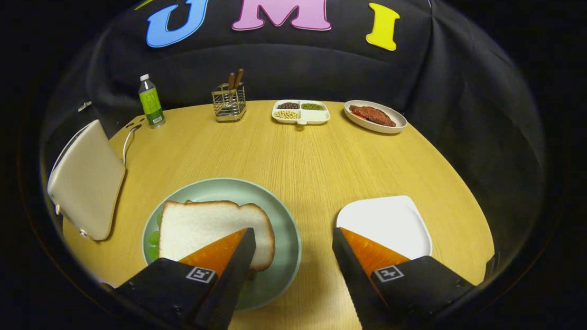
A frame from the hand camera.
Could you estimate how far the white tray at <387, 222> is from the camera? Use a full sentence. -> The white tray at <387, 222> has a depth from the camera of 211 mm.
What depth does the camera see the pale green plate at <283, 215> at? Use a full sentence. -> From the viewpoint of this photo, the pale green plate at <283, 215> is 202 mm away.
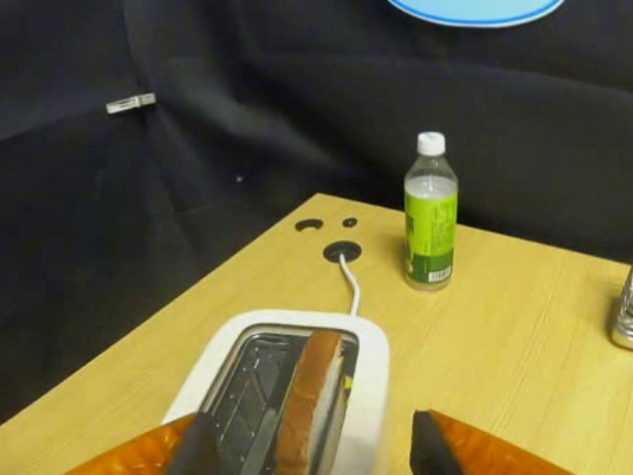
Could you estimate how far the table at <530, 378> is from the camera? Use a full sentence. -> The table at <530, 378> has a depth from the camera of 409 mm.
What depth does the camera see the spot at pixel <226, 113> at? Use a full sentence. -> From the viewpoint of this photo, the spot at pixel <226, 113> is 835 mm away.
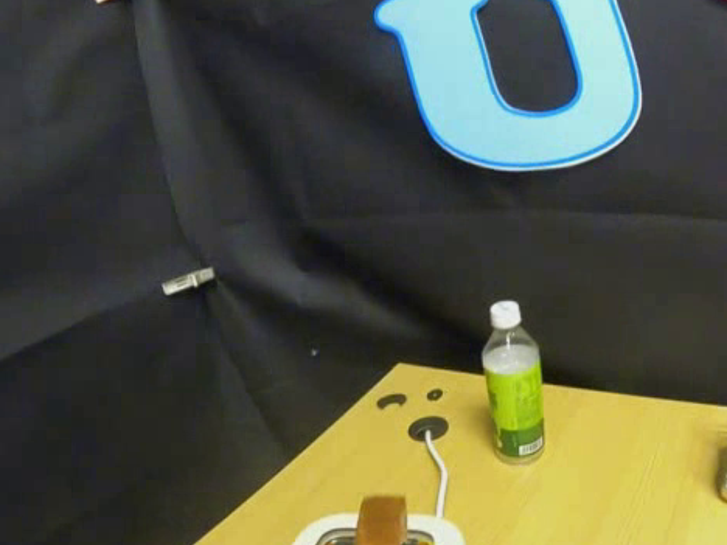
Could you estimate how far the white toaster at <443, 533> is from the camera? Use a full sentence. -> The white toaster at <443, 533> has a depth from the camera of 269 mm.
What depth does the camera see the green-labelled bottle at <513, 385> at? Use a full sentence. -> From the viewpoint of this photo, the green-labelled bottle at <513, 385> is 506 mm away.
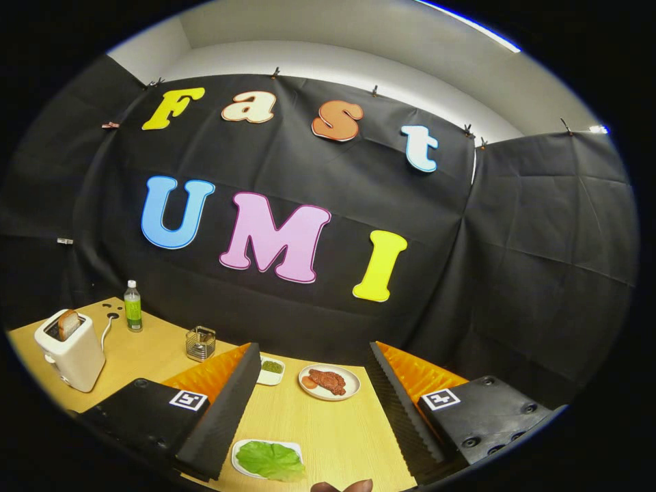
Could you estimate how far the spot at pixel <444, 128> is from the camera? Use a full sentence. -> The spot at pixel <444, 128> has a depth from the camera of 904 mm.
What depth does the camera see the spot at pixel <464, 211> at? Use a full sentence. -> From the viewpoint of this photo, the spot at pixel <464, 211> is 926 mm away.
